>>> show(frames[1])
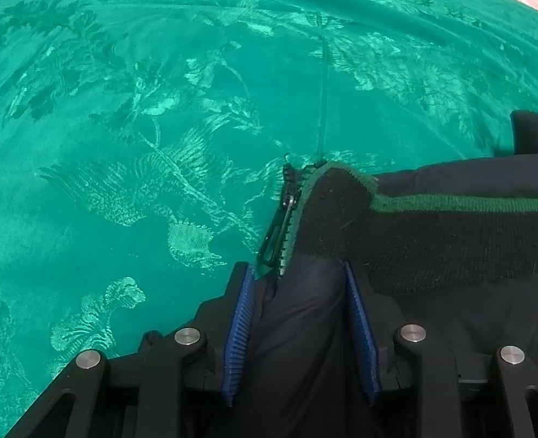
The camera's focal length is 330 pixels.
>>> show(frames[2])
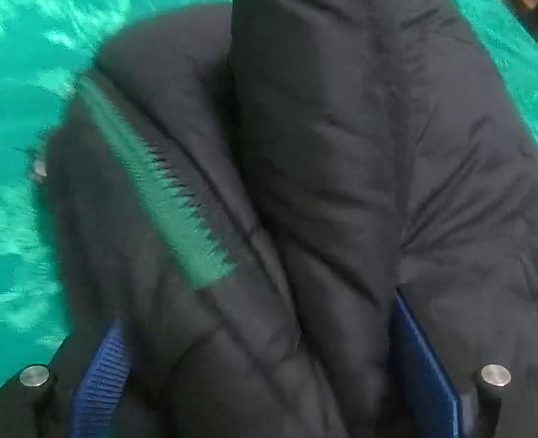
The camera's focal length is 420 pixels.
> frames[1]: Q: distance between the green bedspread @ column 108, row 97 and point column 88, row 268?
10.6 centimeters
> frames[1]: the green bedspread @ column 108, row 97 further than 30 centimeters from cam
no
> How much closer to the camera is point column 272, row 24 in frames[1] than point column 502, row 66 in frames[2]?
30.0 centimeters
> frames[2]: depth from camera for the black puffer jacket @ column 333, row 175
13.2 centimeters
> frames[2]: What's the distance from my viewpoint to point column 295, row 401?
11.7 centimeters
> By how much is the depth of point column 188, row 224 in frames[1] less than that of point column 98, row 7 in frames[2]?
12.2 centimeters
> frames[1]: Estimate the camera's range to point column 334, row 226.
11.6 centimeters
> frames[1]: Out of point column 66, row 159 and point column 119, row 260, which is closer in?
point column 119, row 260
